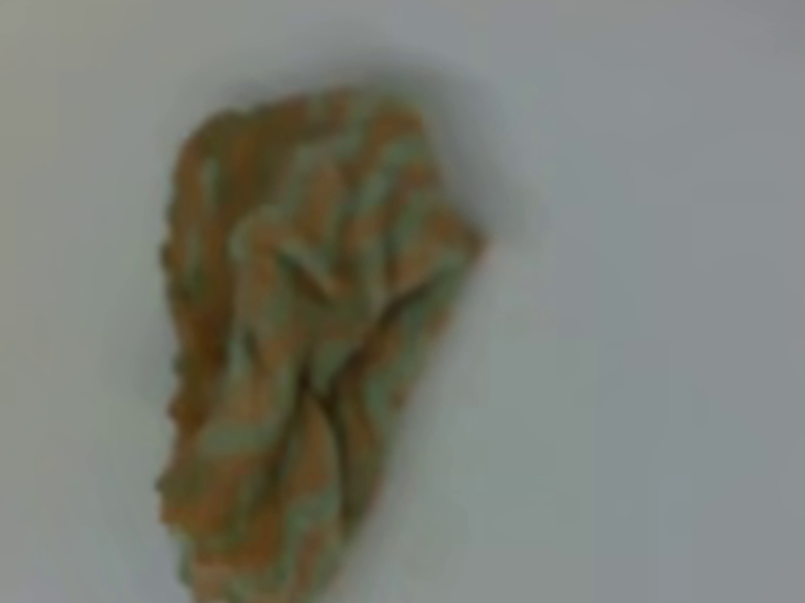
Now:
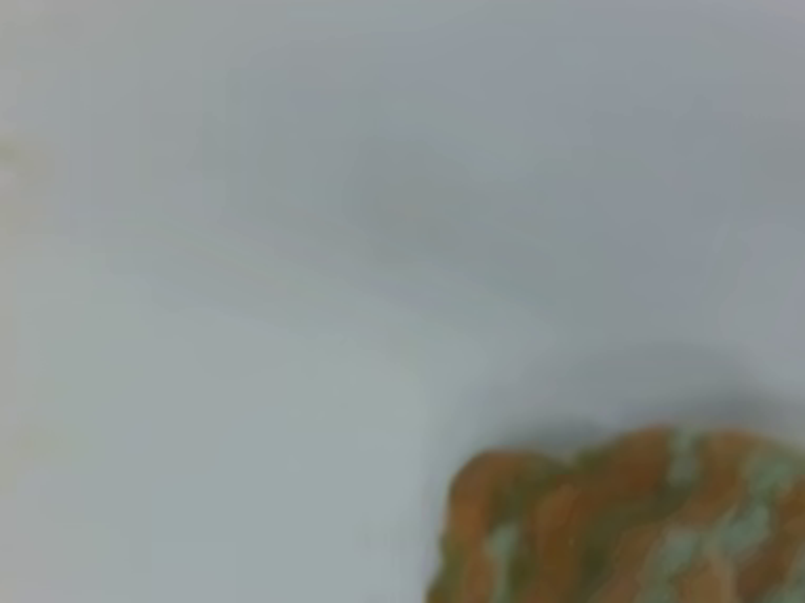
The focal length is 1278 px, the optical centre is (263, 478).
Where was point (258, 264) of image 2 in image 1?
[135, 71]
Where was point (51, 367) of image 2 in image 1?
out of view
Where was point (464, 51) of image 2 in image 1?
out of view
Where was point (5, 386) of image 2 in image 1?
out of view
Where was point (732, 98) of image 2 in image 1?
out of view
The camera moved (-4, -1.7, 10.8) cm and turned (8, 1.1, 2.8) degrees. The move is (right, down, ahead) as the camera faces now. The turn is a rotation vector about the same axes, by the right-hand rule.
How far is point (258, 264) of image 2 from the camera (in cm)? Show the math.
Match in image 1: (135, 71)
Lens distortion: small
Corrected for the turn = (135, 71) rotated by (-8, -1.1, -2.8) degrees = (100, 267)
Parallax in x = 100 - 258 = -158 px
Pixels from centre = 100 - 263 = -163 px
Depth = (focal length · move right - pixels from centre · move ahead) / parallax = (1278 · (-4) - (-163) · 10.8) / (-158) = (-5112 - (-1760.4)) / (-158) = -3351.6 / (-158) = 21.2 cm
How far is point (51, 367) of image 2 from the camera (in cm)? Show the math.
Match in image 1: out of view, so can't triangulate
Estimated depth ≈ 21.6 cm
